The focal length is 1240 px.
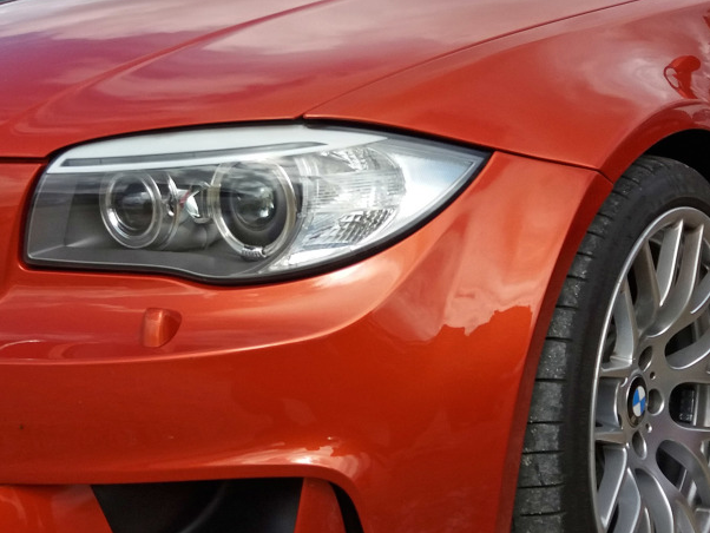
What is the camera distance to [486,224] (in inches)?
58.3

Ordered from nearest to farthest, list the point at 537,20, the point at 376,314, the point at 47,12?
the point at 376,314
the point at 537,20
the point at 47,12

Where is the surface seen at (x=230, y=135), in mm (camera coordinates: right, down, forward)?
(-149, -157, 1479)

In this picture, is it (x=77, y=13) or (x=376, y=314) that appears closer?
(x=376, y=314)

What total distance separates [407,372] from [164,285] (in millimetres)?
297

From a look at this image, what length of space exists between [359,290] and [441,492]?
10.5 inches

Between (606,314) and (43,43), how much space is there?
904 millimetres

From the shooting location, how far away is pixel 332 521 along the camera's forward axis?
1.46 m

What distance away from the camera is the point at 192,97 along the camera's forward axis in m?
1.53

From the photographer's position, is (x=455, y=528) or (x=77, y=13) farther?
(x=77, y=13)

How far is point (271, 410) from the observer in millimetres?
1395

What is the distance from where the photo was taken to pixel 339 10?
181 cm

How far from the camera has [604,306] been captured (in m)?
1.61

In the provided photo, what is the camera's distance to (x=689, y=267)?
188 centimetres

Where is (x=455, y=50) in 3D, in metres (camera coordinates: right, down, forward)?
(0.13, -0.28, 1.62)

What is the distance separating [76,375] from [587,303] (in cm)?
64

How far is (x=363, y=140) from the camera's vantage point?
147 centimetres

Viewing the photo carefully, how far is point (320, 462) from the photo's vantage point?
1.41 meters

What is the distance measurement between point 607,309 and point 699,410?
18.6 inches

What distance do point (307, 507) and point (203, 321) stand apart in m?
0.25

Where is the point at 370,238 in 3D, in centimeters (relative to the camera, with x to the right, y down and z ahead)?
(2, -3, 143)

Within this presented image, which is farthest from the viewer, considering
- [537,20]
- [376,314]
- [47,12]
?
[47,12]
